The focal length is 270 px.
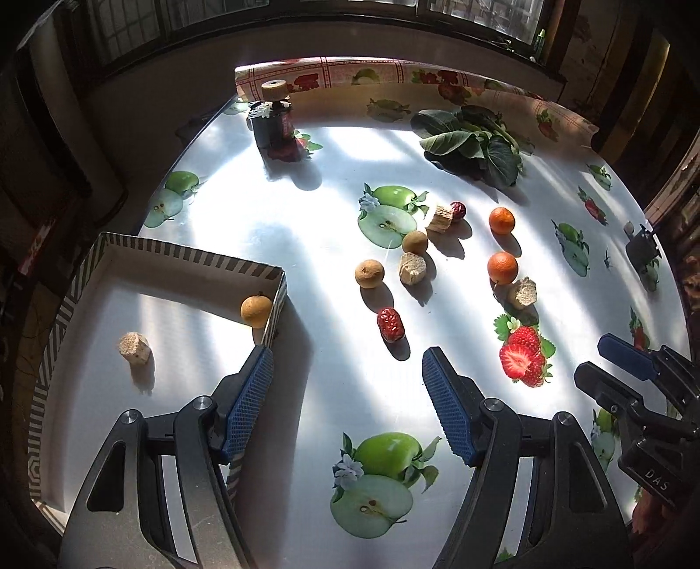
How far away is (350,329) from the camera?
216 mm

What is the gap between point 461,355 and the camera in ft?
0.680

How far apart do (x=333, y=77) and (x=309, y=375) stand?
43.8 centimetres

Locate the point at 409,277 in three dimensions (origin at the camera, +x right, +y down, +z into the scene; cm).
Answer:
(5.4, -0.8, 22.7)

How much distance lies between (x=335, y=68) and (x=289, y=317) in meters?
0.401

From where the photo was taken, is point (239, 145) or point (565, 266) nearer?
point (565, 266)

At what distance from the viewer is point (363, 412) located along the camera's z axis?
0.185m

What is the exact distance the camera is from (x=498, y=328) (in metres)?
0.218

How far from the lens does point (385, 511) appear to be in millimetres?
147

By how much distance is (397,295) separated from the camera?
0.232 meters

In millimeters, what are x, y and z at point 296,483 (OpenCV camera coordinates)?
(-36, 144, 156)

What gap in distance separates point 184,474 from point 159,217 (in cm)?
30.3

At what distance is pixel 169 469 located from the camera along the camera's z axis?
141 millimetres

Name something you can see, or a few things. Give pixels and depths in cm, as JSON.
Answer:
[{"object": "brown round fruit", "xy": [256, 311], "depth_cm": 19.4}, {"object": "striped-rim box", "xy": [188, 254], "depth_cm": 20.4}, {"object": "tan cut chunk", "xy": [134, 347], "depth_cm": 16.7}, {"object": "red date", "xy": [390, 324], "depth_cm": 20.3}, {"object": "dark date", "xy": [458, 210], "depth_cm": 25.8}, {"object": "cork lid", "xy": [275, 90], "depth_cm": 26.3}]

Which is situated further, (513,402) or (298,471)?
(513,402)

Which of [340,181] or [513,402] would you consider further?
[340,181]

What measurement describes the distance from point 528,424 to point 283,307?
197 mm

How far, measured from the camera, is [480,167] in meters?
0.303
